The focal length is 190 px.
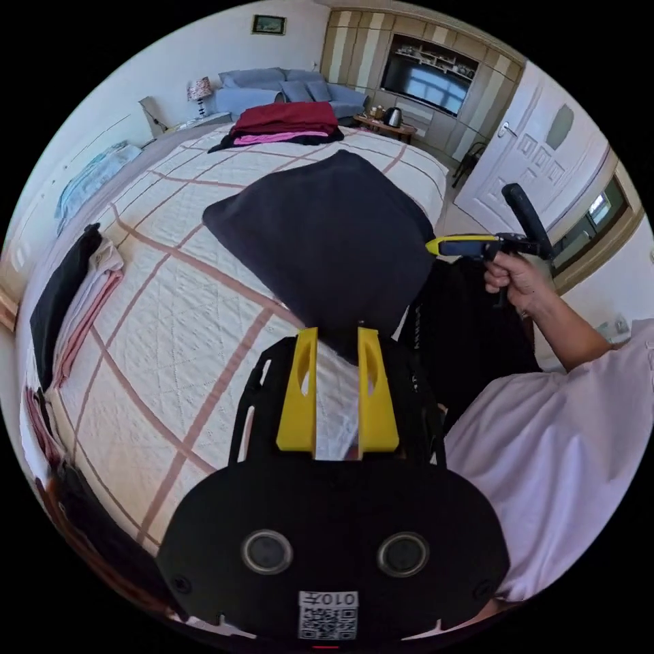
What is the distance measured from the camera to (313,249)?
0.675 feet

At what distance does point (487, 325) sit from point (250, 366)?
411mm

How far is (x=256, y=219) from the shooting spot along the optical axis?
0.205 metres

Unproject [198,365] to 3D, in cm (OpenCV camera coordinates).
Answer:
(-13.2, 3.2, 16.6)

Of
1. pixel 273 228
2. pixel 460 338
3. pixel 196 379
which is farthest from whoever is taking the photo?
pixel 460 338

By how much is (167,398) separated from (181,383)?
0.026 m

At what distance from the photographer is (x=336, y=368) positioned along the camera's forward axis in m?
0.194

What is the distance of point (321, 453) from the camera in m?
0.169

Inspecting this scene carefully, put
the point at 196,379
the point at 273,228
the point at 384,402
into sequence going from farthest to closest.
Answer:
the point at 273,228 > the point at 196,379 > the point at 384,402

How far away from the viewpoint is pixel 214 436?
14.8 centimetres

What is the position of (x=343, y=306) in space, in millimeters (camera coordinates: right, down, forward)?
(15, -28, 194)

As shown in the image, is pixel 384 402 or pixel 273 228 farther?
pixel 273 228

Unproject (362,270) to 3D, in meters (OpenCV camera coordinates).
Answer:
(0.039, -0.072, 0.207)

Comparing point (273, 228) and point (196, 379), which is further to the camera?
point (273, 228)

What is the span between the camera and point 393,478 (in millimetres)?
46

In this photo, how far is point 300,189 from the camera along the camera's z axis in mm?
230

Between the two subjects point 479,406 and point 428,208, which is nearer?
point 479,406

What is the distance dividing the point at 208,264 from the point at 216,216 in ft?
0.238

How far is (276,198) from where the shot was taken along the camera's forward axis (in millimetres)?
217

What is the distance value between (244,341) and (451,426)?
30.8 centimetres

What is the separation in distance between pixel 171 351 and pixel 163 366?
0.061 ft

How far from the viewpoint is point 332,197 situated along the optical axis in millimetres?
233

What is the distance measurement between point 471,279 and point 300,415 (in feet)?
1.472
